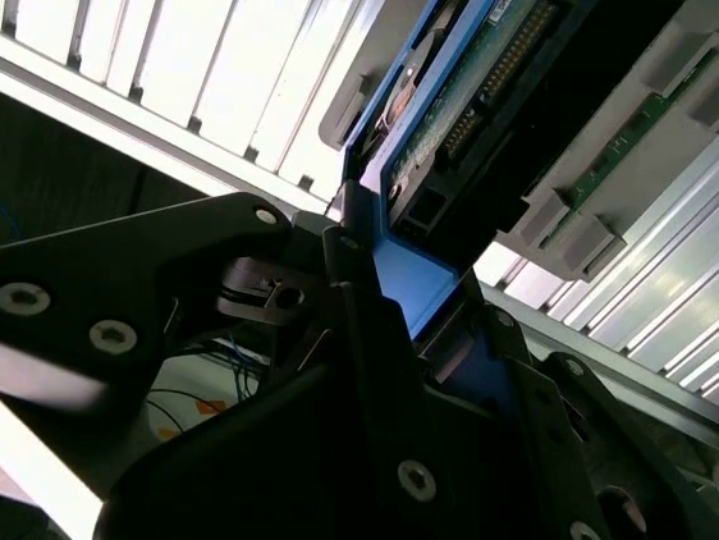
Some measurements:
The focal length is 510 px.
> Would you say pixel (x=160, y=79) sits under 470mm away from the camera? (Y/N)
Y
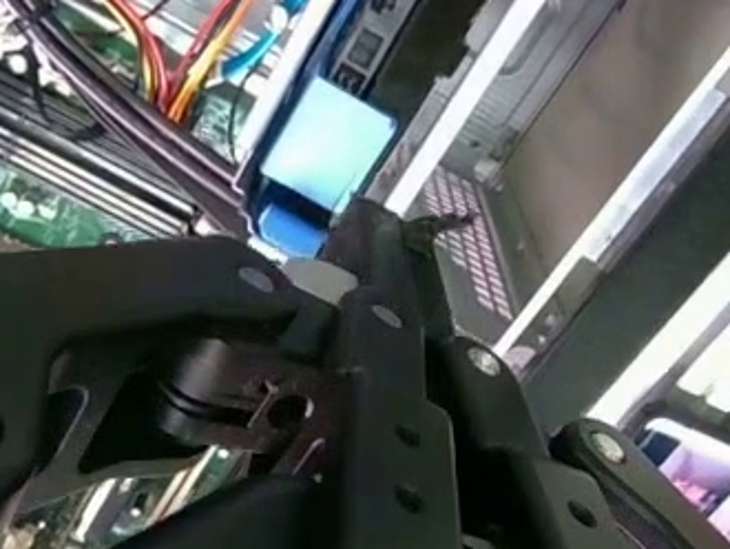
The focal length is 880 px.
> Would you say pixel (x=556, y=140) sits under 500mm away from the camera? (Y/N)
Y
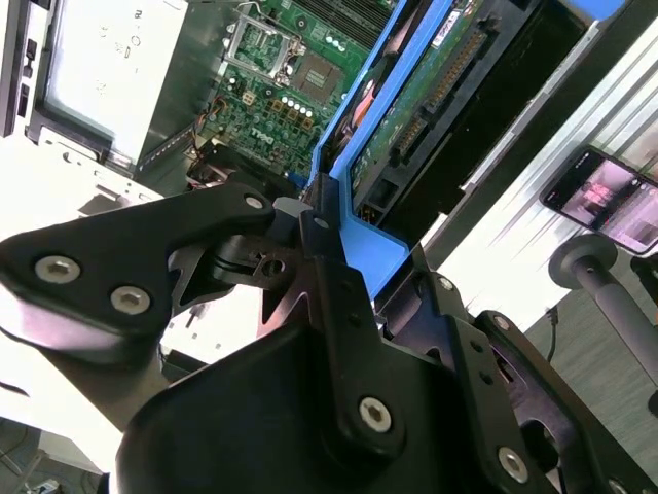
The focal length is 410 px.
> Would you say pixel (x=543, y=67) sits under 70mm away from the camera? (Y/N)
N
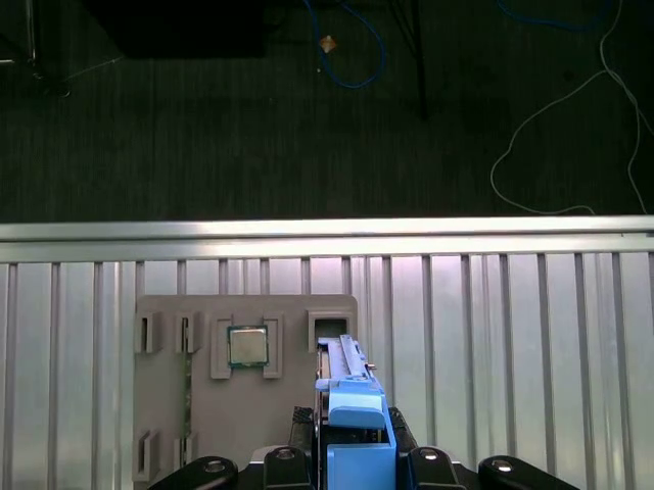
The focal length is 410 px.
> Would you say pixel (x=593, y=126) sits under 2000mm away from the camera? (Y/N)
Y
